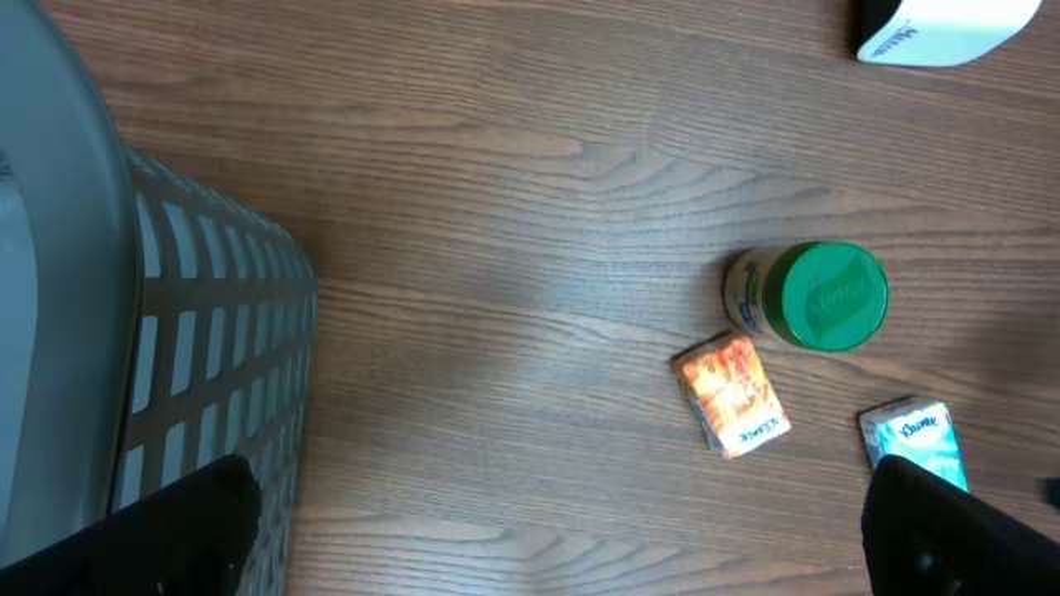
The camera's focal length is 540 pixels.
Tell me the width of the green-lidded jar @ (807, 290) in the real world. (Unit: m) approximately 0.061 metres
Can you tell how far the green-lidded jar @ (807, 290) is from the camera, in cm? approximately 30.9 centimetres
